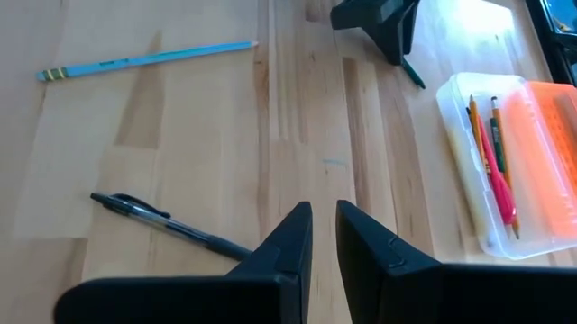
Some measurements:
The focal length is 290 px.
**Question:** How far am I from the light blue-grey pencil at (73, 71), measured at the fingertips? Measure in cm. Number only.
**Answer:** 23.6

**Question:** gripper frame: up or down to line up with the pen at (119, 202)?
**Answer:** down

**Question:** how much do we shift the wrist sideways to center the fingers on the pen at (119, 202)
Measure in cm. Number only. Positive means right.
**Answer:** -13.4

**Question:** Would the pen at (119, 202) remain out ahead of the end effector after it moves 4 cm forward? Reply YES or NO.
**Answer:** YES

